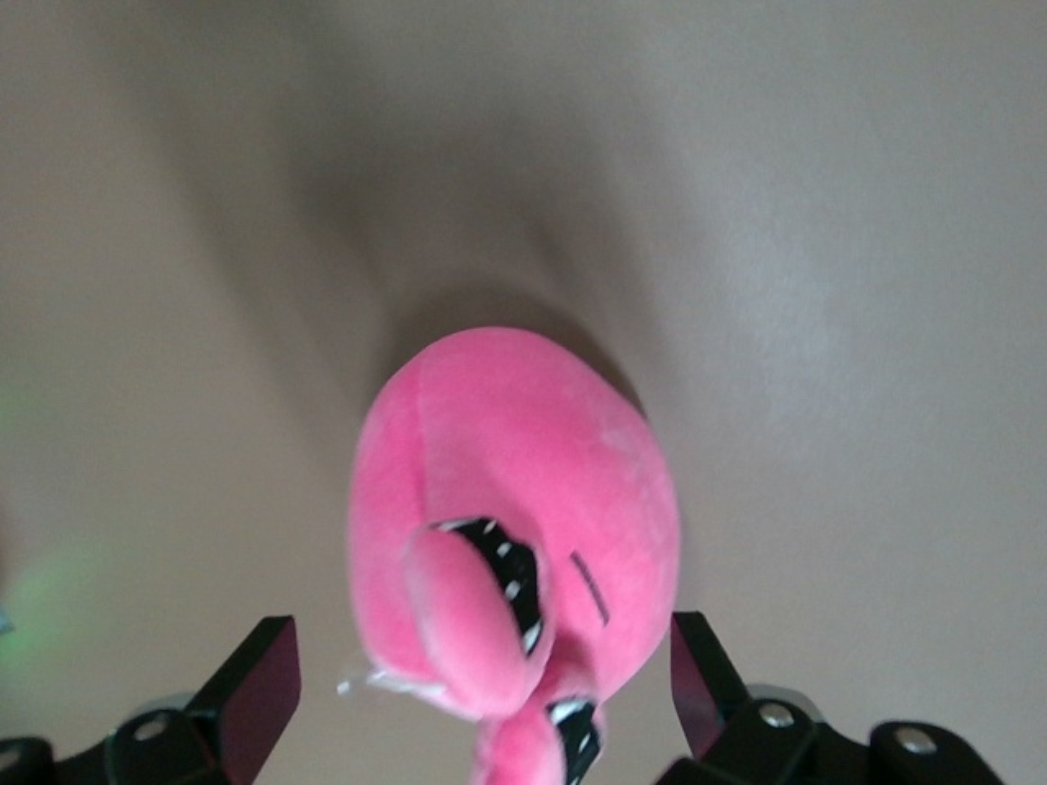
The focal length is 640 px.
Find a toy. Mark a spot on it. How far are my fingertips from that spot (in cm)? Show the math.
Where the fingertips would meet: pixel (485, 625), depth ≈ 16.4 cm
Toy: pixel (514, 522), depth ≈ 22.5 cm
Ahead = object depth - fingertip depth = 22.5 - 16.4 = 6.1 cm
Right of the fingertips ≈ 0.6 cm
Down from the fingertips ≈ -1.4 cm
Straight-line distance = √(ahead² + right² + down²) = √(6.1² + 0.6² + (-1.4)²) = 6.3 cm
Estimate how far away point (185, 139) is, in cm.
36.0
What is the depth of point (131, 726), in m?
0.103
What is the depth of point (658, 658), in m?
0.380
